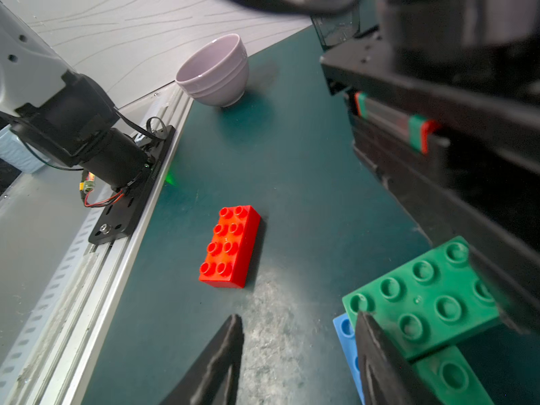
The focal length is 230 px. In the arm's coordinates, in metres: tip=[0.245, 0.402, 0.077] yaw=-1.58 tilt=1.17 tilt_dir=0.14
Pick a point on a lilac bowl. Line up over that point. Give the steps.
Lilac bowl: at (215, 70)
Going straight down, the gripper lands at: (324, 353)
Error right in the image: about -0.114 m
Error up in the image: about 0.309 m
Image right, in the arm's axes = (cos(yaw), sin(yaw)) = (cos(-1.58), sin(-1.58)) = (-0.009, -1.000)
Image up, in the arm's axes = (-sin(yaw), cos(yaw)) = (1.000, -0.009)
Move = error right * image right + error up * image up = -0.114 * (-0.009, -1.000) + 0.309 * (1.000, -0.009) = (0.310, 0.111) m
Goal = tip + move = (0.245, 0.402) + (0.310, 0.111) = (0.555, 0.513) m
Length of the move = sqrt(0.310^2 + 0.111^2) = 0.329 m
Lined up before the move (within 0.02 m)? 0.329 >= 0.02, so no
